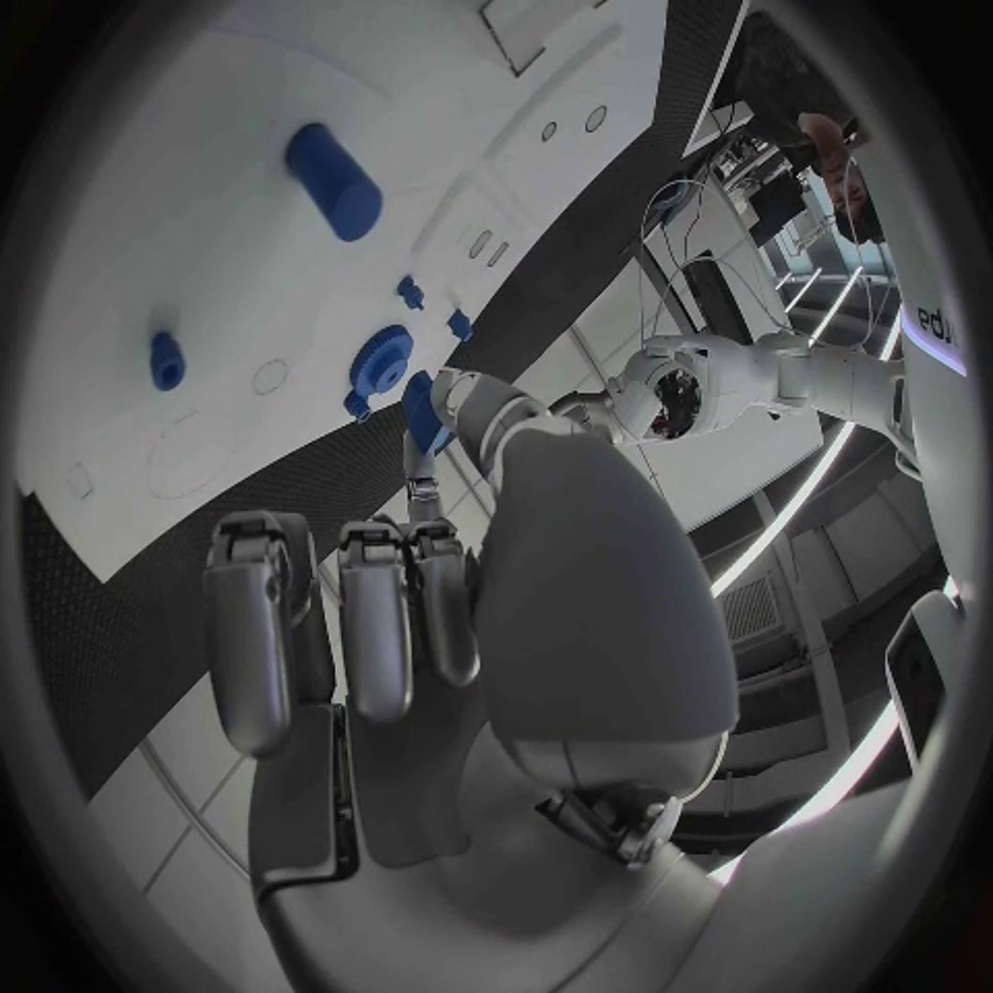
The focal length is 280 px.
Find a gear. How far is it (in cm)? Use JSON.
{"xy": [379, 358], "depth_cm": 20.9}
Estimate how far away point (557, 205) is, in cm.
21.5
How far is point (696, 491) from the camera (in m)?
1.315
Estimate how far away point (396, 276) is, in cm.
16.4
